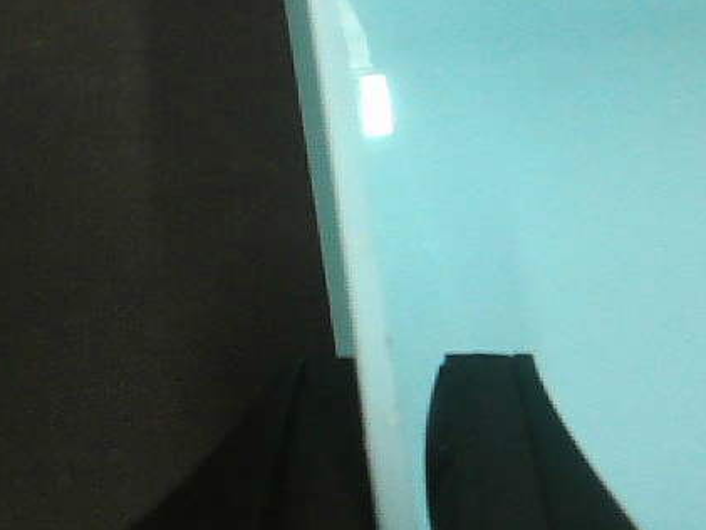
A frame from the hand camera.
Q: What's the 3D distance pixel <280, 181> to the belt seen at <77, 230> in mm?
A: Roughly 82 millimetres
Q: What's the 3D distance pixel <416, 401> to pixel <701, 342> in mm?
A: Roughly 77 millimetres
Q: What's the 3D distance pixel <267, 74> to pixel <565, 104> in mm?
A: Roughly 134 millimetres
